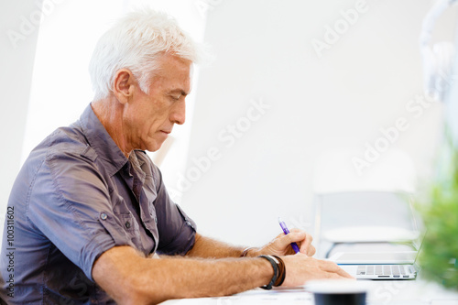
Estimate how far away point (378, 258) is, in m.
1.267
